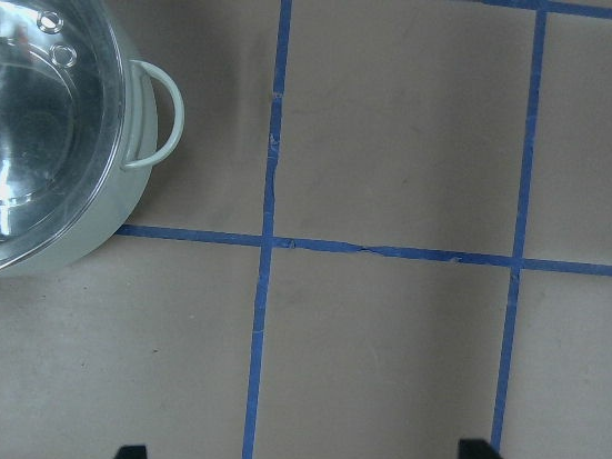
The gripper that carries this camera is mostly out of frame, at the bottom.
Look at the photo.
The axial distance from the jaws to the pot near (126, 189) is 23 centimeters.
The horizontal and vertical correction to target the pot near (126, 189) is 11 centimeters to the left and 9 centimeters up.
